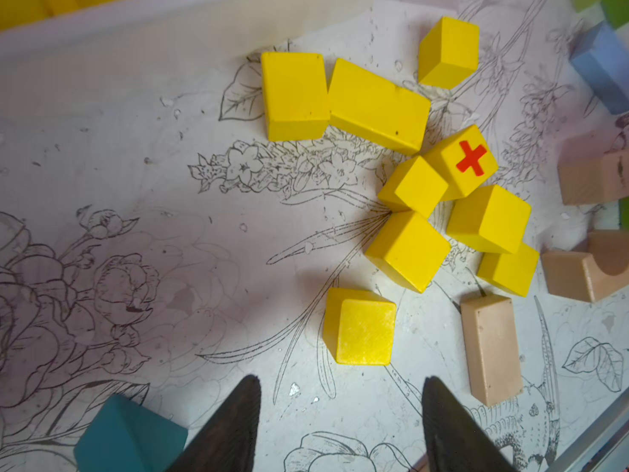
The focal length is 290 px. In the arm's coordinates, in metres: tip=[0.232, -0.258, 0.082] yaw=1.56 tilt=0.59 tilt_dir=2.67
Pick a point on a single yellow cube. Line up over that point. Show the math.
Single yellow cube: at (362, 329)
Spot straight below the gripper: (307, 332)
Error right in the picture: about 0.021 m
Error up in the picture: about 0.007 m
Picture right, in the arm's axes = (cos(yaw), sin(yaw)) = (cos(1.56), sin(1.56)) = (0.011, 1.000)
Picture up, in the arm's axes = (-sin(yaw), cos(yaw)) = (-1.000, 0.011)
Move = error right * picture right + error up * picture up = 0.021 * (0.011, 1.000) + 0.007 * (-1.000, 0.011) = (-0.007, 0.021) m
New position = tip + move = (0.232, -0.258) + (-0.007, 0.021) = (0.225, -0.237) m
Distance to move = sqrt((-0.007)^2 + 0.021^2) = 0.022 m
Lined up already (within 0.02 m)? 0.022 >= 0.02, so no
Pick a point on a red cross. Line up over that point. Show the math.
Red cross: at (470, 158)
Spot straight below the gripper: (307, 332)
Error right in the picture: about 0.086 m
Error up in the picture: about 0.092 m
Picture right, in the arm's axes = (cos(yaw), sin(yaw)) = (cos(1.56), sin(1.56)) = (0.011, 1.000)
Picture up, in the arm's axes = (-sin(yaw), cos(yaw)) = (-1.000, 0.011)
Move = error right * picture right + error up * picture up = 0.086 * (0.011, 1.000) + 0.092 * (-1.000, 0.011) = (-0.091, 0.087) m
New position = tip + move = (0.232, -0.258) + (-0.091, 0.087) = (0.141, -0.171) m
Distance to move = sqrt((-0.091)^2 + 0.087^2) = 0.126 m
Lined up already (within 0.02 m)? 0.126 >= 0.02, so no
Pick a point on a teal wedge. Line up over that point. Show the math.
Teal wedge: at (125, 444)
Spot straight below the gripper: (307, 332)
Error right in the picture: about -0.082 m
Error up in the picture: about -0.035 m
Picture right, in the arm's axes = (cos(yaw), sin(yaw)) = (cos(1.56), sin(1.56)) = (0.011, 1.000)
Picture up, in the arm's axes = (-sin(yaw), cos(yaw)) = (-1.000, 0.011)
Move = error right * picture right + error up * picture up = -0.082 * (0.011, 1.000) + (-0.035) * (-1.000, 0.011) = (0.034, -0.082) m
New position = tip + move = (0.232, -0.258) + (0.034, -0.082) = (0.266, -0.340) m
Distance to move = sqrt(0.034^2 + (-0.082)^2) = 0.089 m
Lined up already (within 0.02 m)? 0.089 >= 0.02, so no
